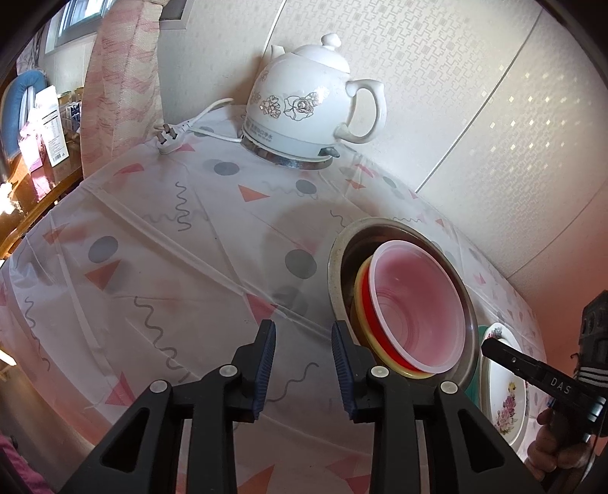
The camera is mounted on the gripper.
Question: Compared with the point at (277, 272), is the point at (419, 393) closer to the camera?
[A] Yes
[B] No
Answer: [A] Yes

Question: What is the true 3D distance from the point at (419, 393) to the point at (183, 126)?
[A] 19.6 cm
[B] 11.4 cm
[C] 58.2 cm
[D] 33.8 cm
Answer: [D] 33.8 cm

Question: Which is further off, the point at (381, 336) or the point at (183, 126)?
[A] the point at (183, 126)
[B] the point at (381, 336)
Answer: [A] the point at (183, 126)

